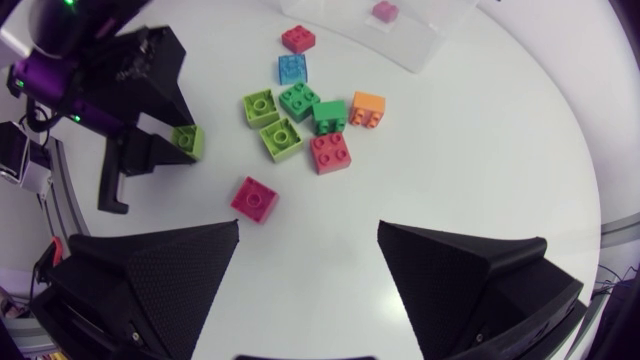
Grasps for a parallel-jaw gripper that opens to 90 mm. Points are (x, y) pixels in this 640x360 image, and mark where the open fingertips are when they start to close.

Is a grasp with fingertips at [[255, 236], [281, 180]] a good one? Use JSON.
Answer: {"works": true}

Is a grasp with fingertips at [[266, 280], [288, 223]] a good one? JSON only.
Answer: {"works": false, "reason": "misses"}

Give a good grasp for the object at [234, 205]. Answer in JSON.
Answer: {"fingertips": [[234, 187], [282, 217]]}

